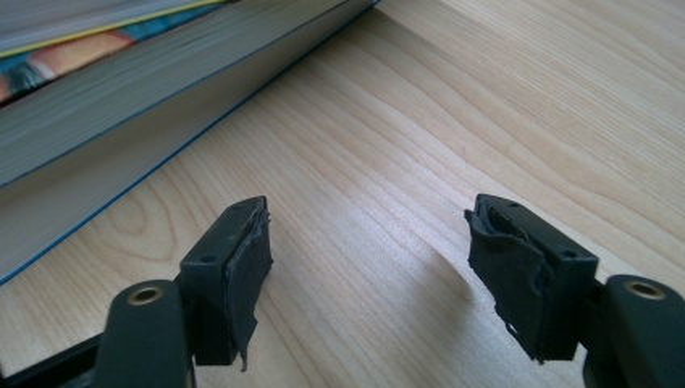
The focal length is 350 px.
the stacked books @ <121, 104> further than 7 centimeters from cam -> yes
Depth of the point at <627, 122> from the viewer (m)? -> Maybe 0.150 meters.
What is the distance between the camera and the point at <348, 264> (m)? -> Maybe 0.110 meters.
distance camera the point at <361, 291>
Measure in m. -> 0.106 meters from the camera.
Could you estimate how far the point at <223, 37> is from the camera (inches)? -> Its depth is about 3.7 inches.
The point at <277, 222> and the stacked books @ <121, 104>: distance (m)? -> It comes to 0.054 meters.
